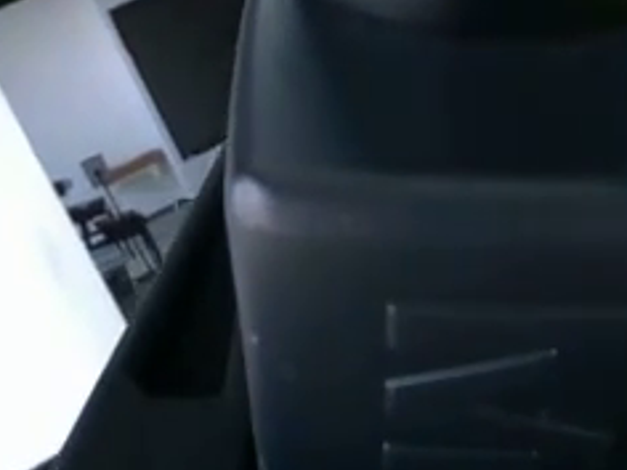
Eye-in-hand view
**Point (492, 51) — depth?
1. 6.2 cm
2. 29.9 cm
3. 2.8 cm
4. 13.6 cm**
1

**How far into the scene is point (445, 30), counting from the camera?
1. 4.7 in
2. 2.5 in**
2

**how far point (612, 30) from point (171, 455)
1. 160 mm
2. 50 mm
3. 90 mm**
2

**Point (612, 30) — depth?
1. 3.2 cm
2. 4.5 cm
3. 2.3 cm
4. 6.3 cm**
4

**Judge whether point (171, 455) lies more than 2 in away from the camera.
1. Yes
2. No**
1

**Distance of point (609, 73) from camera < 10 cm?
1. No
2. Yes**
2

